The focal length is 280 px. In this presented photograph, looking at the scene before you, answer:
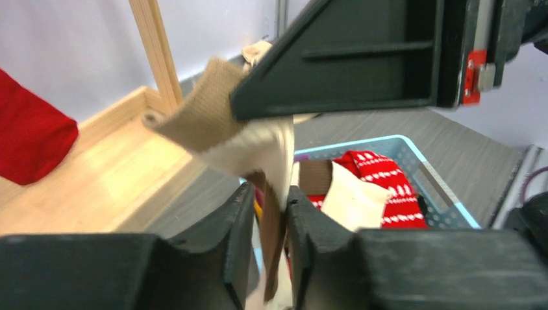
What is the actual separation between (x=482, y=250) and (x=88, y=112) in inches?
28.82

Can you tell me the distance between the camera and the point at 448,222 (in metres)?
0.403

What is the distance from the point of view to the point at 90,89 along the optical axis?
0.593 metres

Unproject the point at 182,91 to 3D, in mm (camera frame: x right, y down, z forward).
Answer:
(-225, -156, 692)

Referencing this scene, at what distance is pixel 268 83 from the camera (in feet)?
0.364

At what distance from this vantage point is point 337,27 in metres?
0.109

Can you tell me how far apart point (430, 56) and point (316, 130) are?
50.6 cm

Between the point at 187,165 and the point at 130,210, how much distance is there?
0.112 m

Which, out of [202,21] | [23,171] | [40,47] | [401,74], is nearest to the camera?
[401,74]

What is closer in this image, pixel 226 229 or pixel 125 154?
pixel 226 229

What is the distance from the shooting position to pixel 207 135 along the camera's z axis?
12.0cm

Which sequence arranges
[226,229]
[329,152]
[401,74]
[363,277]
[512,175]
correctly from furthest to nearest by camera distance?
[512,175], [329,152], [401,74], [226,229], [363,277]

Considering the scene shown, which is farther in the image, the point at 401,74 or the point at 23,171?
the point at 23,171

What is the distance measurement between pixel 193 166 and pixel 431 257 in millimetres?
482

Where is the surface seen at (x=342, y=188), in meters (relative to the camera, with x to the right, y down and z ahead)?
(0.091, 0.045, 0.375)

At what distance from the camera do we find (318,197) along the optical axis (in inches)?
14.89

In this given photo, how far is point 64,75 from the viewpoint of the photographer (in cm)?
54.5

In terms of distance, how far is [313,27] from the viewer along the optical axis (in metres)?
0.108

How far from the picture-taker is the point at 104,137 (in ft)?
1.845

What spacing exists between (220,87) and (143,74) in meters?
0.642

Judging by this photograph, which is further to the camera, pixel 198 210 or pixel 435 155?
pixel 435 155

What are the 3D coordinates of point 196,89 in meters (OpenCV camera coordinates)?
(-0.031, -0.026, 0.110)

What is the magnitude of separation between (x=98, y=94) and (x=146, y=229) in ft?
1.160
